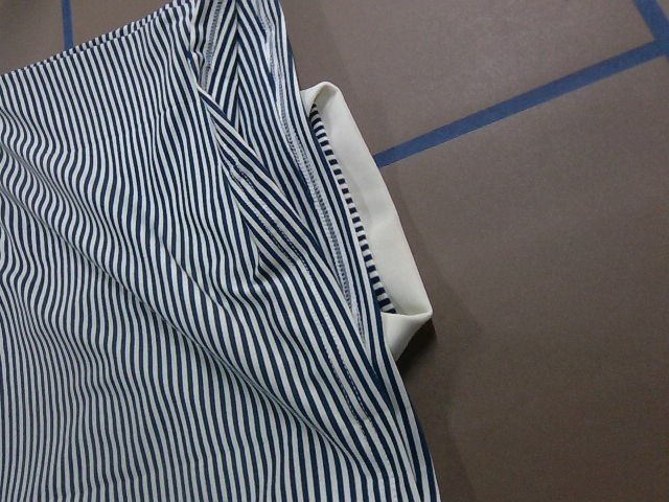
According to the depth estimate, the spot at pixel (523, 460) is 23 cm from the camera.
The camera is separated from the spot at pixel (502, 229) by 26 cm.
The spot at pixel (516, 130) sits 27 cm from the camera.
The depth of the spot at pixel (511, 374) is 25 cm.
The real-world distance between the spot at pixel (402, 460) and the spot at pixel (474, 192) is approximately 15 cm.
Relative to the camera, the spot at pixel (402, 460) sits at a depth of 24 cm.
